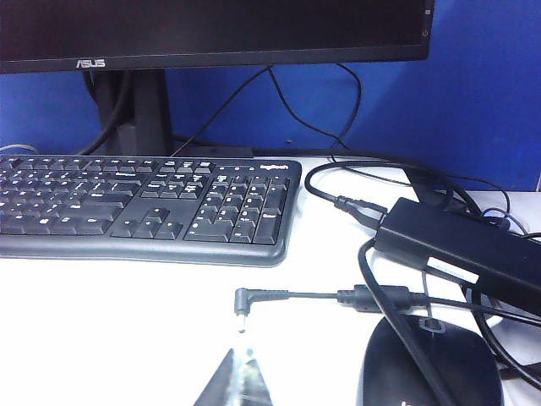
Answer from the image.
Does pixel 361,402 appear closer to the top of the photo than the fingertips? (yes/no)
no
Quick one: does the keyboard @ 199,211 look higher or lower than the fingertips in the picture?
higher
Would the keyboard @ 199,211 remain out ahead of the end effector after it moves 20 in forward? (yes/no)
no
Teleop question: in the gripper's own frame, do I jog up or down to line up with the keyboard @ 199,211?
down
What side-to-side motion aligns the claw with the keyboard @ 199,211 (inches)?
2.5 left
